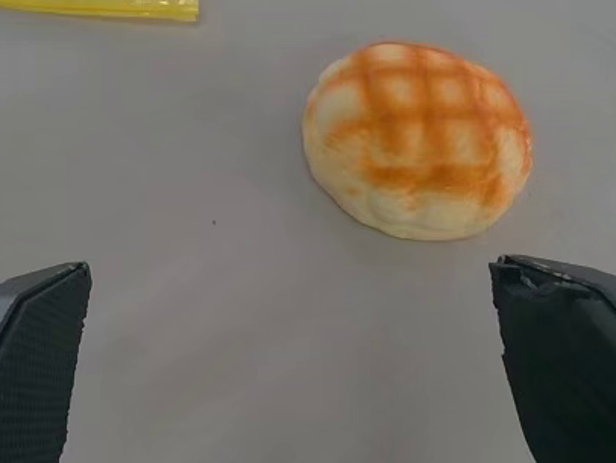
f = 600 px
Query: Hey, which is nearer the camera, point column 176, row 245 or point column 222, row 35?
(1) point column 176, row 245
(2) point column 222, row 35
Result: 1
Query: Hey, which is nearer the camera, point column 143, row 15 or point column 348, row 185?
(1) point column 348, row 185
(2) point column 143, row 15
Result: 1
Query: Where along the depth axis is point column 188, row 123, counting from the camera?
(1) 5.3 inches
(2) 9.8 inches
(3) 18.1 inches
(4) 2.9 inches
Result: 2
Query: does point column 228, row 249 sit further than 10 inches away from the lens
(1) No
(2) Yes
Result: 1
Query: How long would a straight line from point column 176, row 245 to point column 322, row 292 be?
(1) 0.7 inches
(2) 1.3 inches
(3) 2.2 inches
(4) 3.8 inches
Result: 3
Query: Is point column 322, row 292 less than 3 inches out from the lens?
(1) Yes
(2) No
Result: 2
